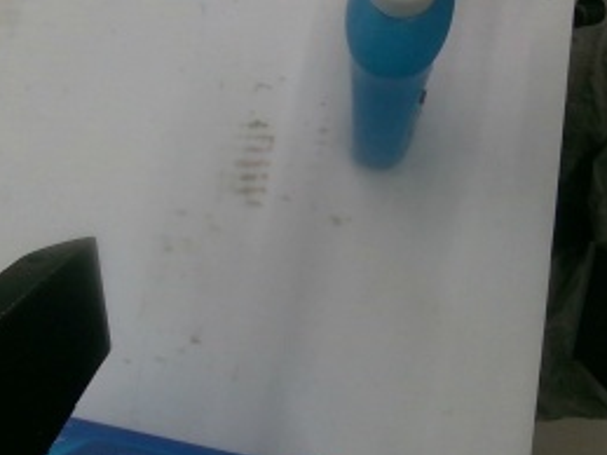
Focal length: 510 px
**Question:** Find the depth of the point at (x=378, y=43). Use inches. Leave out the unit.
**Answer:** 9.7

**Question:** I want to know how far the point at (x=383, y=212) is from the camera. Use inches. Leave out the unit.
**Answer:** 15.8

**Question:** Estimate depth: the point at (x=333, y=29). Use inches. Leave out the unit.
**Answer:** 17.0

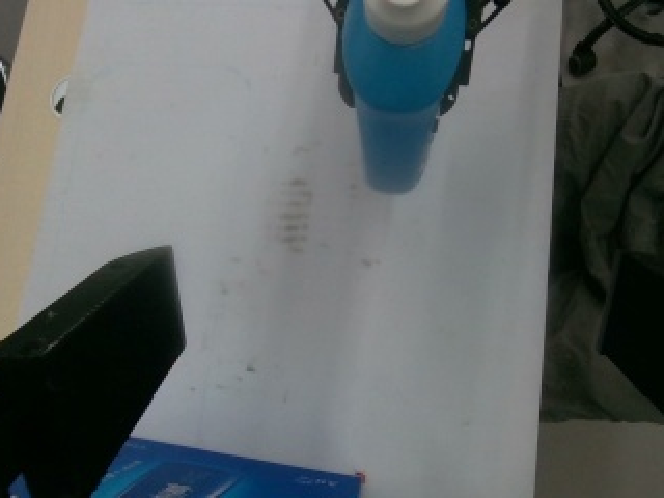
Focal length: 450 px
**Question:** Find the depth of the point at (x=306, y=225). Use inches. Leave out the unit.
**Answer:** 17.1

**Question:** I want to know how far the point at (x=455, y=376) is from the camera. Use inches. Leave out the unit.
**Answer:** 15.5

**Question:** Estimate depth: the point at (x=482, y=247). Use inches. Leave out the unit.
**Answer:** 16.1

